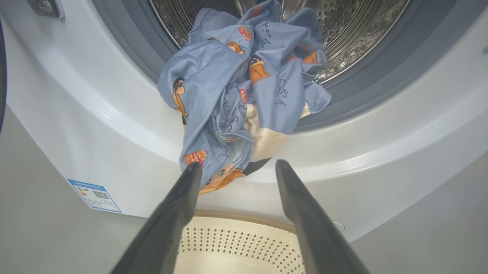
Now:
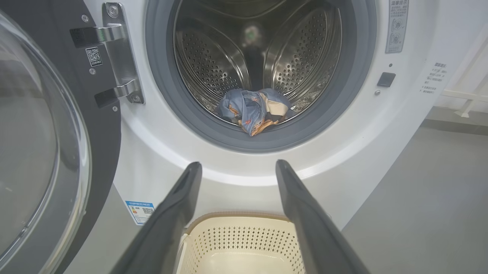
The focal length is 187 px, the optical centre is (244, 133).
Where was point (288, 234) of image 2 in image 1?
[286, 246]
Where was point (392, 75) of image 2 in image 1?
out of view
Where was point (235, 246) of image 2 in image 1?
[215, 249]
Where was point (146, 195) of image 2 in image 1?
[95, 177]
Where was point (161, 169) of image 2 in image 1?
[106, 142]
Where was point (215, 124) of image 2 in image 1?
hidden
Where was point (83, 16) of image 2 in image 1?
out of view
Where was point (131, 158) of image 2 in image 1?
[57, 120]
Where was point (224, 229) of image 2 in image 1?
[202, 230]
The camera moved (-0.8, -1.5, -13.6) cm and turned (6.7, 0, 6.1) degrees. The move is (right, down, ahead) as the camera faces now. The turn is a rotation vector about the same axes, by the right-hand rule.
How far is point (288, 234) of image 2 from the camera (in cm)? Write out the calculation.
In image 1: (286, 246)
Lens distortion: small
Without the rotation = (286, 246) rotated by (-6.7, 0, -6.1) degrees = (303, 272)
Parallax in y = 272 - 234 = 38 px
Pixels from centre = 272 - 133 = 139 px
Depth = (focal length × move down - pixels from centre × move ahead) / parallax = (187 × (-1.5) - 139 × (-13.6)) / 38 = (-280.5 - (-1890.4)) / 38 = 1609.9 / 38 = 42.4 cm
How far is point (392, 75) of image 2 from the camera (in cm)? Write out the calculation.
In image 1: out of view, so can't triangulate
Depth ≈ 27.1 cm
